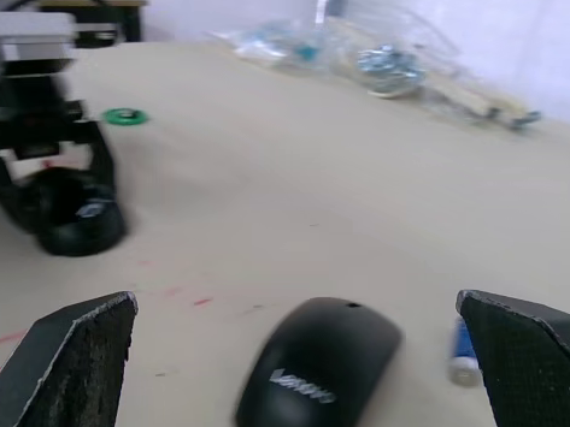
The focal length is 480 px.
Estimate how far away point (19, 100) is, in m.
0.30
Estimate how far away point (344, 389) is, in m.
0.20
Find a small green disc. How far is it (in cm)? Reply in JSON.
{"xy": [122, 117], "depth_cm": 51.5}
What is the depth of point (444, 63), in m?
0.70
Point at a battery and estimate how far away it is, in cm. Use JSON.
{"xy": [464, 371], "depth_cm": 23.0}
